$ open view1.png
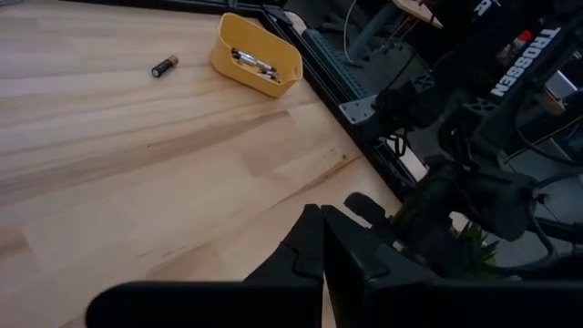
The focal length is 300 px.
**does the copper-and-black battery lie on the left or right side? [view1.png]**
left

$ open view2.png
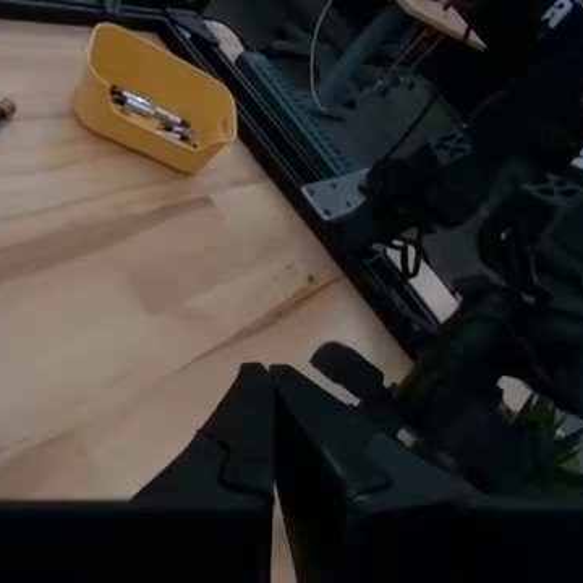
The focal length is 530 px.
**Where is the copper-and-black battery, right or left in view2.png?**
left

